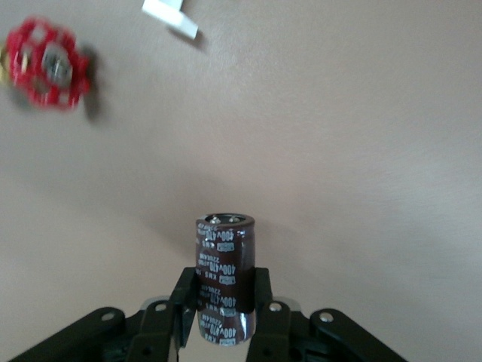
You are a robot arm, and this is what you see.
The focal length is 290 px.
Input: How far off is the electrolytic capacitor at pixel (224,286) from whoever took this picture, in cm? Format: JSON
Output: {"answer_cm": 14.1}
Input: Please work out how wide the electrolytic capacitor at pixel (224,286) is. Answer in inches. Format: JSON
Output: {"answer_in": 1.1}
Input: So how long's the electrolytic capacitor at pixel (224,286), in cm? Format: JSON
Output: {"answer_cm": 6.6}
